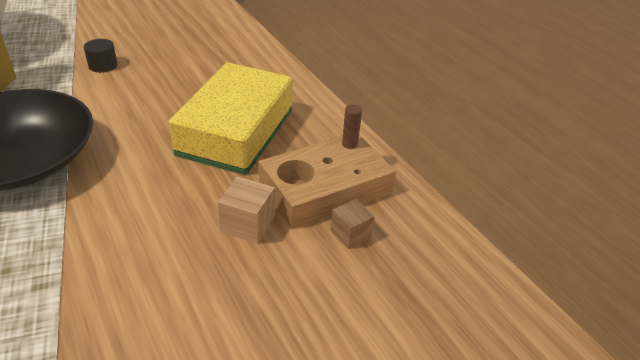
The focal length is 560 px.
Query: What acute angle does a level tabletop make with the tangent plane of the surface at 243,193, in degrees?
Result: 0 degrees
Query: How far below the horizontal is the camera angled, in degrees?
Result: 41 degrees
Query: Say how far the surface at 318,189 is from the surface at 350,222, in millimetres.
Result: 42 millimetres
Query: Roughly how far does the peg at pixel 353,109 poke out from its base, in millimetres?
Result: 36 millimetres
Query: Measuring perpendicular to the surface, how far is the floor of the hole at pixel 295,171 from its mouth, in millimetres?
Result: 21 millimetres
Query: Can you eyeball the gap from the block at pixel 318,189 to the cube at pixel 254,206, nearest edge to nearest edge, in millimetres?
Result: 6 millimetres
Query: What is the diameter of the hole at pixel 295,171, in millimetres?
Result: 31 millimetres
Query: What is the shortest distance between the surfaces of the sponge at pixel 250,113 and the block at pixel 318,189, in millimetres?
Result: 15 millimetres
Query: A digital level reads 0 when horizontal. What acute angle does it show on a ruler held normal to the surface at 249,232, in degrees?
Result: 0 degrees
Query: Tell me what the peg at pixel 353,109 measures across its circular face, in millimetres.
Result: 14 millimetres
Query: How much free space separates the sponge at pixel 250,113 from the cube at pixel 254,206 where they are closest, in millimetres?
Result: 38 millimetres
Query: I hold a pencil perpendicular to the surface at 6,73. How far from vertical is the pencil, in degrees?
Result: 90 degrees
